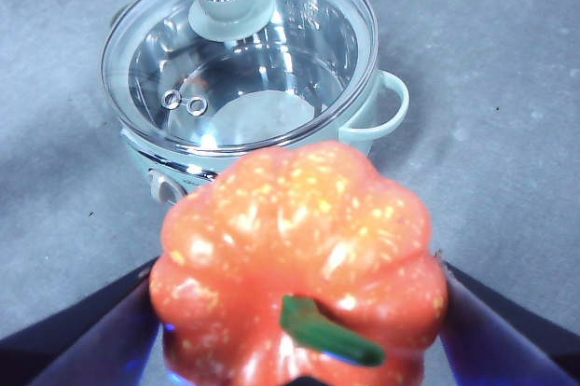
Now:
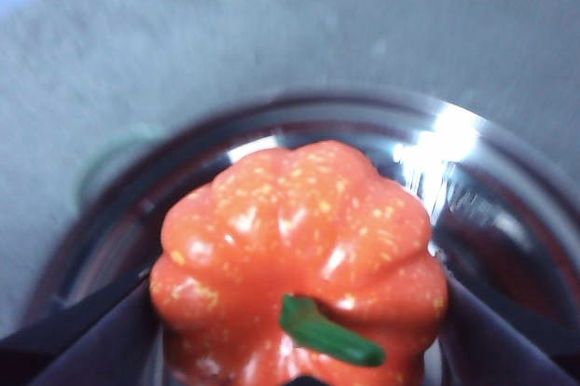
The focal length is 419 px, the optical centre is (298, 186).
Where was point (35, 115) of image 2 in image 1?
[38, 46]
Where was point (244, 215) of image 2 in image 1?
moved
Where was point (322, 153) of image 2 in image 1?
moved
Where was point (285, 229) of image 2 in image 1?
moved
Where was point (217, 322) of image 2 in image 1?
moved
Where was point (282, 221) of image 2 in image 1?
moved
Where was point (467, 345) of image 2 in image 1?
on the gripper
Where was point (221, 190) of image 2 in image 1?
moved
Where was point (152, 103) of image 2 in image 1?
hidden
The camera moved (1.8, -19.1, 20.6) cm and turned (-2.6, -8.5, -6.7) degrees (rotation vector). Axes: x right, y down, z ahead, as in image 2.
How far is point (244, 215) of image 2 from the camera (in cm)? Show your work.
In image 1: it moved, so can't triangulate
Depth by eye ≈ 10.1 cm
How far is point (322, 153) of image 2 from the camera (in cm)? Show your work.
In image 1: it moved, so can't triangulate
Depth by eye ≈ 11.4 cm
